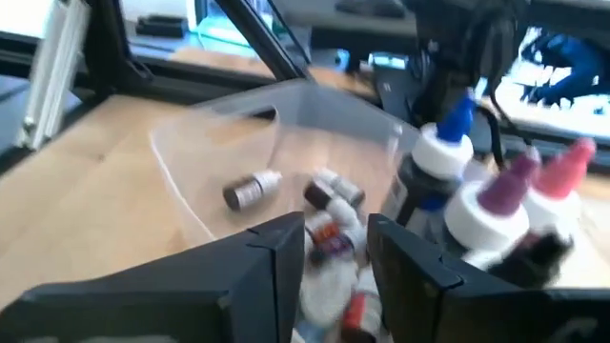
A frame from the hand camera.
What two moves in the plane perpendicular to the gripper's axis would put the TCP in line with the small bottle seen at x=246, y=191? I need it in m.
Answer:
0.058m left, 0.036m down
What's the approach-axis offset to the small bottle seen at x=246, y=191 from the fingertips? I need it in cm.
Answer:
11.1cm
